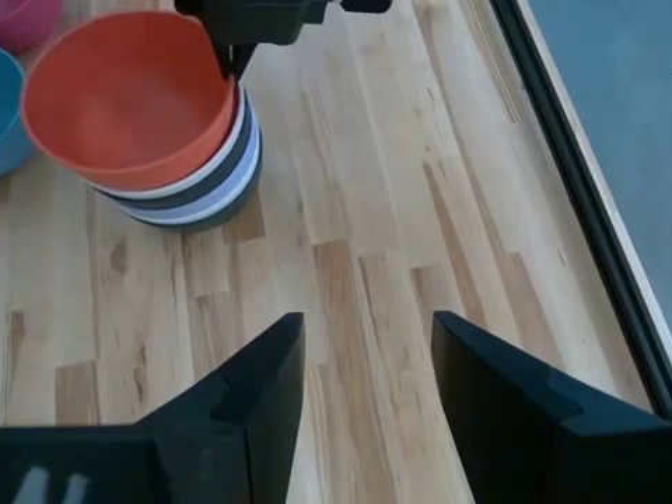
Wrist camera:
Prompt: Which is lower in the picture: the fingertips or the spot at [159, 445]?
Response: The spot at [159, 445]

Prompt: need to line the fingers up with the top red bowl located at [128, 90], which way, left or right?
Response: left

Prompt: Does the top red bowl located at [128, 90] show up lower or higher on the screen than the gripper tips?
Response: Higher

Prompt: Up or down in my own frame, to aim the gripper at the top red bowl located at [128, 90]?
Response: Up

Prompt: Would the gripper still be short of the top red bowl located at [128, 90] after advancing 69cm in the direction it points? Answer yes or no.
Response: No

